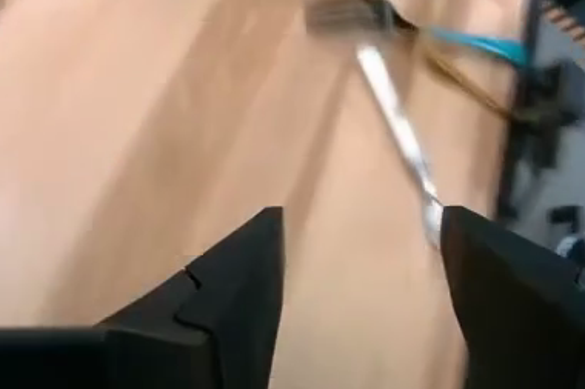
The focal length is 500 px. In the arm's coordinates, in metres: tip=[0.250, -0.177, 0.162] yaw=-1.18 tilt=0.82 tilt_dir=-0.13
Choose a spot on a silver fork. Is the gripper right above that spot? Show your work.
Silver fork: at (394, 128)
Where the gripper would land: (183, 280)
Offset right in the picture ≈ 0.131 m
Offset up in the picture ≈ 0.103 m
Picture right, in the arm's axes = (cos(yaw), sin(yaw)) = (cos(-1.18), sin(-1.18)) = (0.381, -0.925)
Picture up, in the arm's axes = (-sin(yaw), cos(yaw)) = (0.925, 0.381)
Move = offset right × picture right + offset up × picture up = 0.131 × (0.381, -0.925) + 0.103 × (0.925, 0.381) = (0.145, -0.082) m
Target = tip + move = (0.250, -0.177) + (0.145, -0.082) = (0.395, -0.259) m
Length of the move = √(0.145² + (-0.082)²) = 0.167 m
Lined up (within 0.02 m)? 0.167 ≥ 0.02, so no
